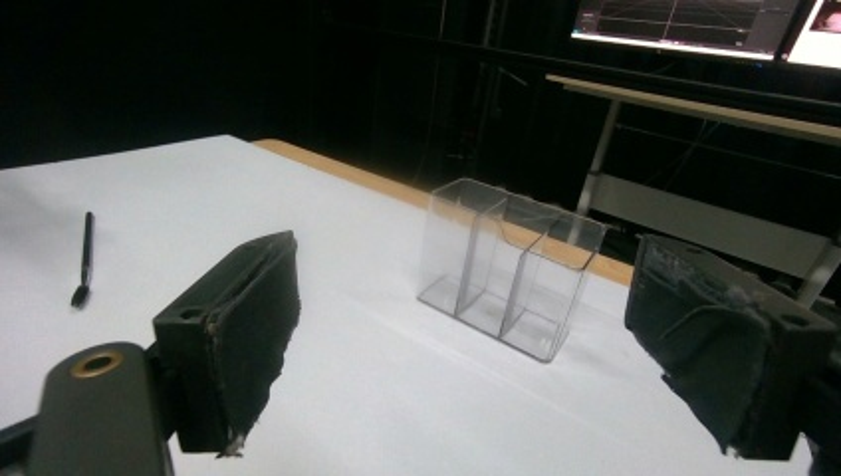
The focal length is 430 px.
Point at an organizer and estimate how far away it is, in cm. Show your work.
Pixel: (508, 252)
Opposite edges: (425, 238), (578, 295)
Size in the image = √((578 - 425)² + (295 - 238)²) = 163 px
Physical size ≈ 12.6 cm
Depth = focal length × physical size / size in the image = 430 × 12.6 / 163 = 33.2 cm
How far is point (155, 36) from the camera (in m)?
1.06
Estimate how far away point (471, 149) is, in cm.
185.5
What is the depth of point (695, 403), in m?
0.08
